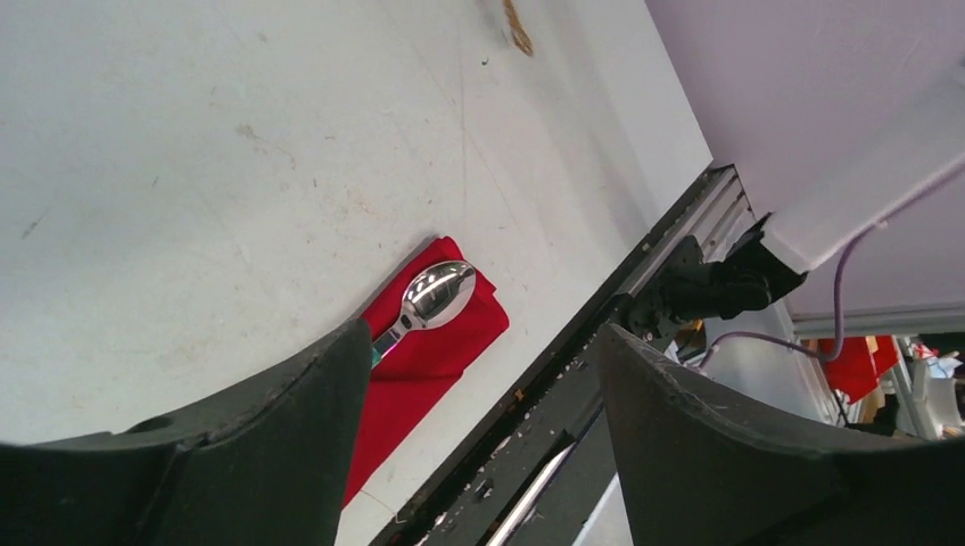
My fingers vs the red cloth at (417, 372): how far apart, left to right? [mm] 46 millimetres to the left, roughly.
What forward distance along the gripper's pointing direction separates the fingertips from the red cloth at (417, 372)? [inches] About 3.3 inches along the axis.
